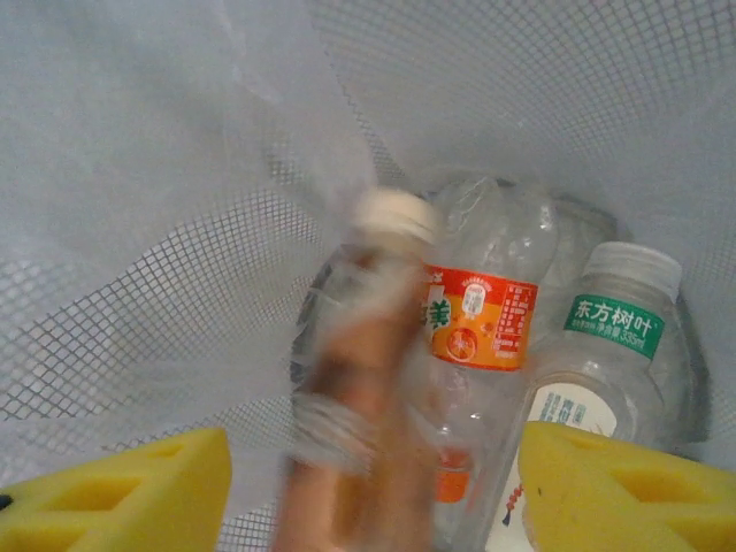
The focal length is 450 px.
The z-distance from the camera to the spot at 536,368 is 0.210 m.
As the crow flies, the spot at 512,225 to the spot at 536,368 is 0.068 m.
In this photo, of the spot at 493,529 and the spot at 623,460, the more distant one is the spot at 493,529.
The distance from the camera to the spot at 503,273 is 0.206 m.
